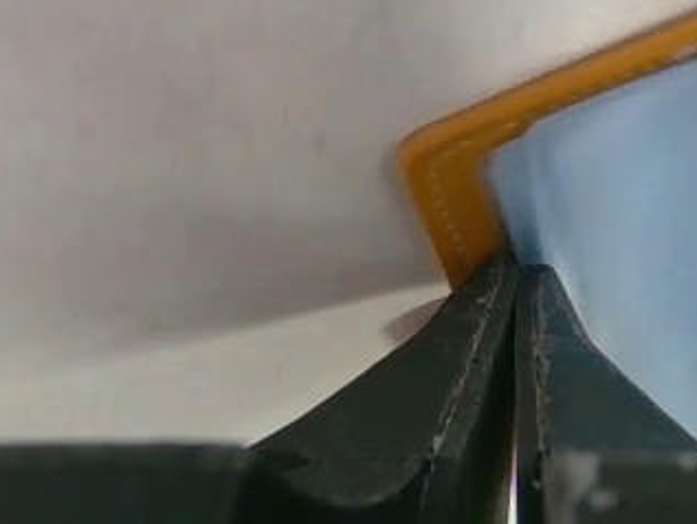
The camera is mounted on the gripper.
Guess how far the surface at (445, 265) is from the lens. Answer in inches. Roughly 5.7 in.
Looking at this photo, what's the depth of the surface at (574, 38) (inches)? Somewhere near 4.8 in.
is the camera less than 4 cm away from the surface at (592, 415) No
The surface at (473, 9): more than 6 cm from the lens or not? Yes
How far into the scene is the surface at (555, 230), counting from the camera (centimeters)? I'd estimate 14.1 cm.
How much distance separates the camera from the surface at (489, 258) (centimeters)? Estimated at 14.2 cm.
